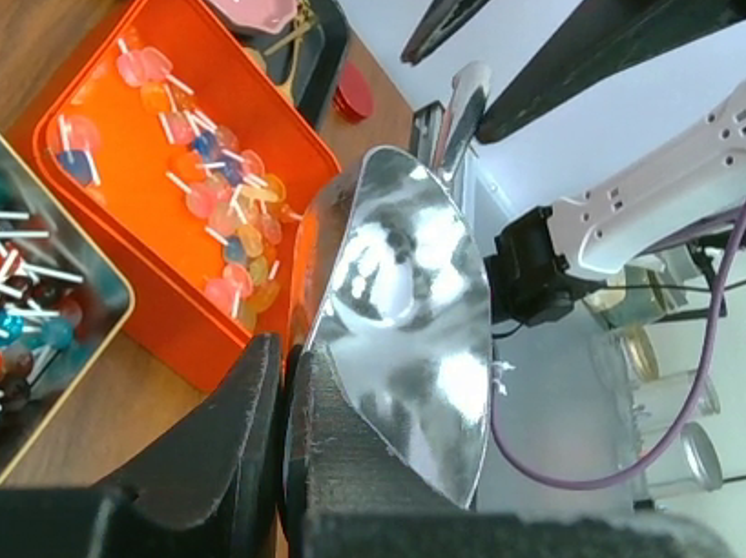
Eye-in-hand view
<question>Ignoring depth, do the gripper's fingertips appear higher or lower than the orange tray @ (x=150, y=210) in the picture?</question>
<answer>lower</answer>
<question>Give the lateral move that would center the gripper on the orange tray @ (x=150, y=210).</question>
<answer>3.8 in left</answer>
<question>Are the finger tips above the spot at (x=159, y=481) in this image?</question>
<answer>yes</answer>
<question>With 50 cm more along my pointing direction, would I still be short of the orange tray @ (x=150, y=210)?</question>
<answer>no</answer>
